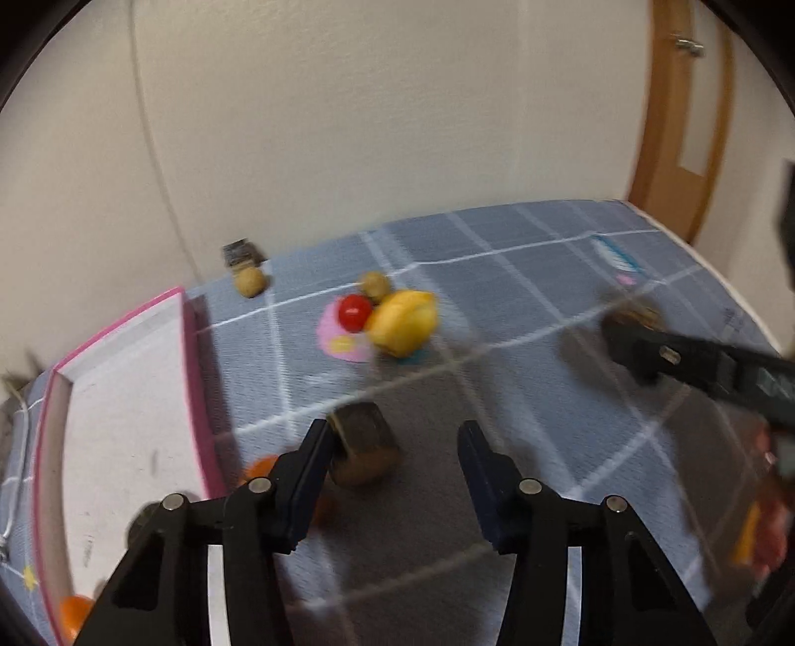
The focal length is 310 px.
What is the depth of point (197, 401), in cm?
15.7
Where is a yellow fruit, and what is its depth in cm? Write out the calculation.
Position in the image: (401, 324)
Opposite edges: (382, 350), (424, 292)
Span in pixels = √((424 - 382)² + (350 - 292)²) = 72 px
Actual span ≈ 4.6 cm
Distance = focal length × actual span / span in pixels = 310 × 4.6 / 72 = 19.8 cm
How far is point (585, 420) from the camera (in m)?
0.16
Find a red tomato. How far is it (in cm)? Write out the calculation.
Position in the image: (354, 310)
Opposite edges: (344, 328), (362, 295)
Span in pixels = √((362 - 344)² + (328 - 295)²) = 38 px
Actual span ≈ 2.5 cm
Distance = focal length × actual span / span in pixels = 310 × 2.5 / 38 = 20.4 cm
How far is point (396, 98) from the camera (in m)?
0.22
